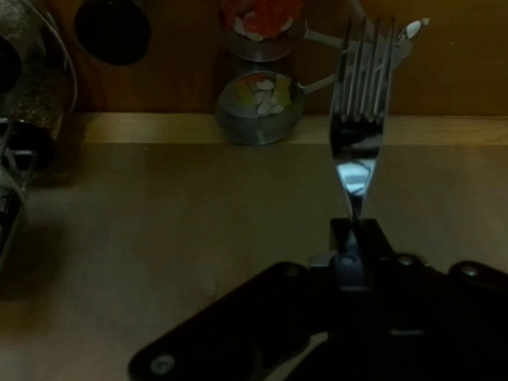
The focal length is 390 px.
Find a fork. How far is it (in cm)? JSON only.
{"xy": [360, 105], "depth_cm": 15.2}
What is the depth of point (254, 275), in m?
0.321
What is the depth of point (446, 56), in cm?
39.7
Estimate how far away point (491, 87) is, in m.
0.435
